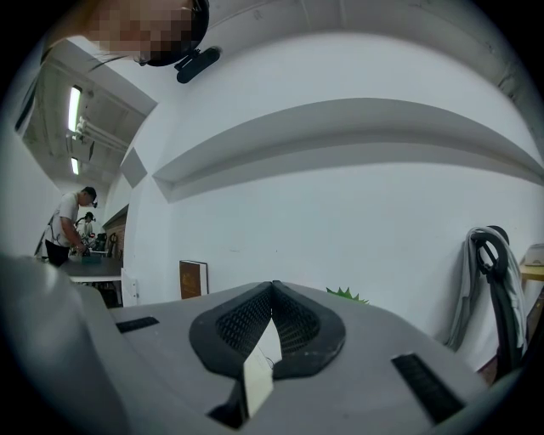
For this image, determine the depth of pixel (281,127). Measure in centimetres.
40.0 cm
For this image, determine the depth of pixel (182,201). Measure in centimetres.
66.0 cm
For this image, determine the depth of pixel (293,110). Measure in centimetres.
33.2 cm
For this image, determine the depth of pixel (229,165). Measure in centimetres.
57.0 cm
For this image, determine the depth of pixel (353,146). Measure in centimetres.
39.0 cm
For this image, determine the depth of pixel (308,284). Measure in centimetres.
37.3 cm
